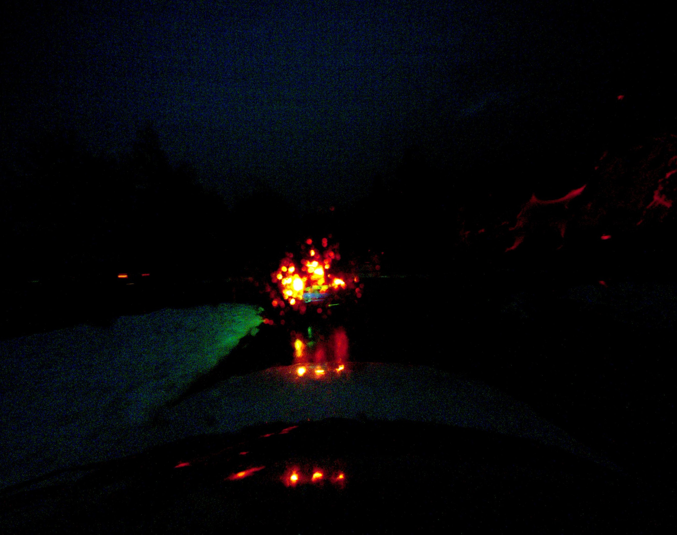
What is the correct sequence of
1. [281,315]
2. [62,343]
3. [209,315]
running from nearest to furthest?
[62,343] < [209,315] < [281,315]

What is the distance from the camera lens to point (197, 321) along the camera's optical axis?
610 centimetres

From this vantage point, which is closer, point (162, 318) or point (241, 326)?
point (241, 326)

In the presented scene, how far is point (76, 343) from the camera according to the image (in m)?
4.46

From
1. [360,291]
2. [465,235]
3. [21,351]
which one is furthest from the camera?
[465,235]

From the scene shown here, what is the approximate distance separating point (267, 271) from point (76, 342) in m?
42.1

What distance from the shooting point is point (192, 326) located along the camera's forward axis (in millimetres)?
5701

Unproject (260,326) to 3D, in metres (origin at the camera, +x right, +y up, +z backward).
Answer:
(-2.08, -1.48, -6.35)

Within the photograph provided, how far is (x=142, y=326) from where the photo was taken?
5737 millimetres

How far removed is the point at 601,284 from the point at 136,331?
20292 millimetres

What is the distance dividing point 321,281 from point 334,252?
98 cm

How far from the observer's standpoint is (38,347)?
13.8 feet

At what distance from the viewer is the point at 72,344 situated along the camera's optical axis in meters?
4.42

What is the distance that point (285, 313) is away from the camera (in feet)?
26.5

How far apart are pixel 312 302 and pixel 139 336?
13.7 feet

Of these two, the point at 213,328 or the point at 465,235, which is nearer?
the point at 213,328

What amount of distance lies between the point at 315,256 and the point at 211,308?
3929 millimetres

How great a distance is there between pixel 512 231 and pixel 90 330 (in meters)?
45.2

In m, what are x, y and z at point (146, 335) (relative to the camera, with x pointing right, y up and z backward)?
(-3.80, -1.33, -4.90)

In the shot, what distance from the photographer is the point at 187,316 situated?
22.2ft

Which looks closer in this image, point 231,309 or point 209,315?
point 209,315

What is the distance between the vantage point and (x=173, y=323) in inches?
234

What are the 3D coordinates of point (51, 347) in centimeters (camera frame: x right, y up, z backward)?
(-479, -131, -416)
